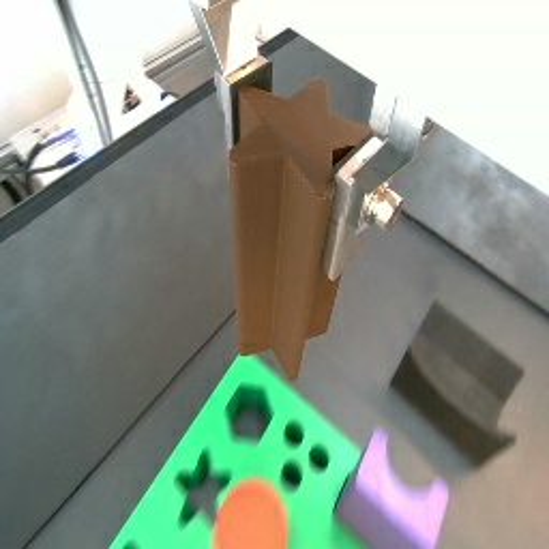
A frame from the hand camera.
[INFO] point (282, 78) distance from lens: 52.2 cm.
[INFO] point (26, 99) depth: 69.4 cm.
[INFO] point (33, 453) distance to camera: 35.4 cm.
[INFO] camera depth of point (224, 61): 13.4 cm.
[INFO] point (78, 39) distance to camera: 44.5 cm.
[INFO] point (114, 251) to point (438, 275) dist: 46.7 cm.
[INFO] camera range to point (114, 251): 39.6 cm.
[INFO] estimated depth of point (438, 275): 52.4 cm.
